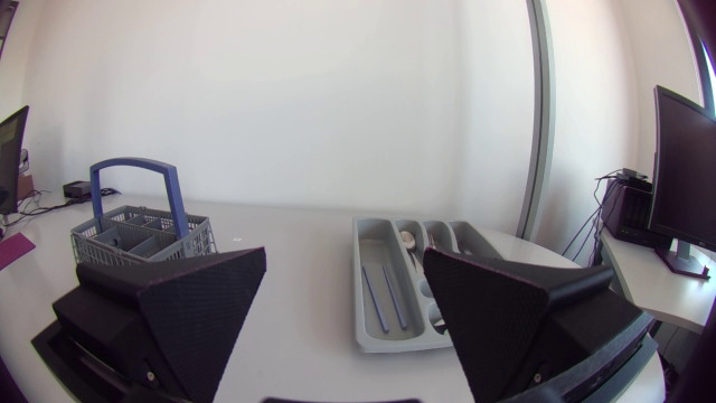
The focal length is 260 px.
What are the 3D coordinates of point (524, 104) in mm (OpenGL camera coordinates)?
(658, 313, -747)

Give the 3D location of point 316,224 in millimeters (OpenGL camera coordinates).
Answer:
(-85, -96, -672)

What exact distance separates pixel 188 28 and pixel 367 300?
1.017 meters

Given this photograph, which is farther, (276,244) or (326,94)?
(326,94)

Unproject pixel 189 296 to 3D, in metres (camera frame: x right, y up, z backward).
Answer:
(-0.041, -0.028, -0.053)

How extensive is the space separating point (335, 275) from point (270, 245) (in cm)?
17.7

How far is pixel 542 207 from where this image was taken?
56.5cm

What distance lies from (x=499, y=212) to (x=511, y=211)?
0.064 m

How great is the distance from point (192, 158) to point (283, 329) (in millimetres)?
729

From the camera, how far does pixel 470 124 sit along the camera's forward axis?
2.517 feet

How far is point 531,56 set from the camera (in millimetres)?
698

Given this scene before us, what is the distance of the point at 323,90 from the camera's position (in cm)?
73.6

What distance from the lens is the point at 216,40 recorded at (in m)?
0.680

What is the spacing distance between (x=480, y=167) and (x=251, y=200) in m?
0.796

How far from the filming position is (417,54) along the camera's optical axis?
71.1 cm

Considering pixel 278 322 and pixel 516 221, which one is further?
pixel 516 221

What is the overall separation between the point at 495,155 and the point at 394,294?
672 mm

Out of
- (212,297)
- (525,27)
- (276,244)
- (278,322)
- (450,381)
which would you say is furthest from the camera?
(525,27)

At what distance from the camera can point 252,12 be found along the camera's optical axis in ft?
2.170

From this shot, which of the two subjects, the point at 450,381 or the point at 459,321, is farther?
the point at 450,381

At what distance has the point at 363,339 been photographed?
0.801 ft

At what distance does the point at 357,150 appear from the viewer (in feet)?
2.570

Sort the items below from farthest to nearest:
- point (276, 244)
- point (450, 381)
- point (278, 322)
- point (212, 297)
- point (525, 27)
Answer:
point (525, 27) → point (276, 244) → point (278, 322) → point (450, 381) → point (212, 297)
